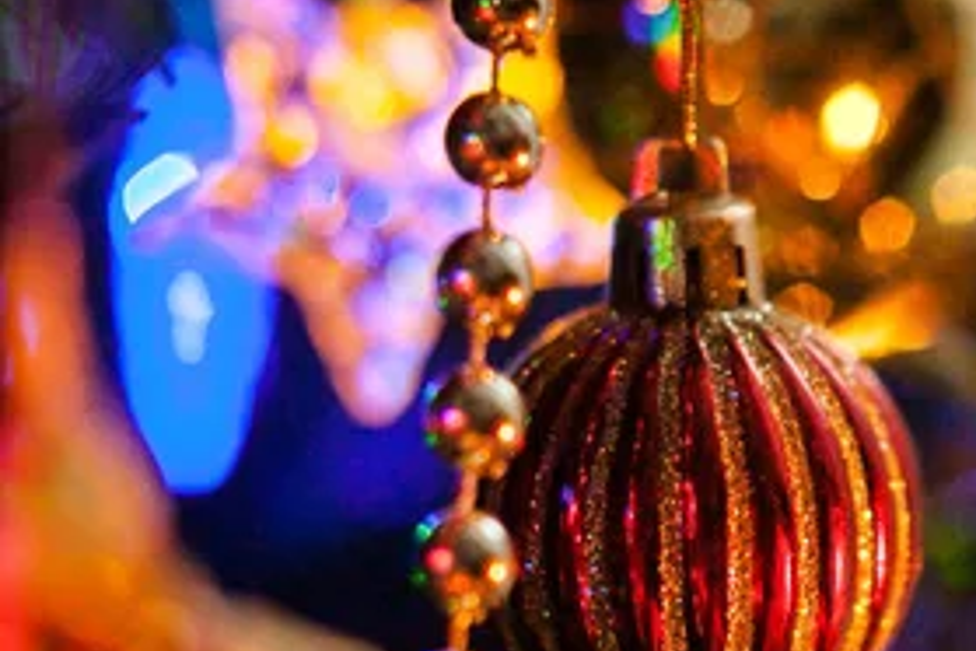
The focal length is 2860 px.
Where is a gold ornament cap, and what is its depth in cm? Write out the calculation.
Pixel: (683, 236)
Edge pixels: (680, 141), (690, 313)
Span in pixels = sqrt((690 - 680)^2 + (313 - 141)^2) = 172 px
Real span: about 1.5 cm
Depth = focal length * real span / span in pixels = 2860 * 1.5 / 172 = 24.9 cm
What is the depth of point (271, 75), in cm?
36.0
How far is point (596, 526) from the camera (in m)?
0.237
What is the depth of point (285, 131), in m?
0.360
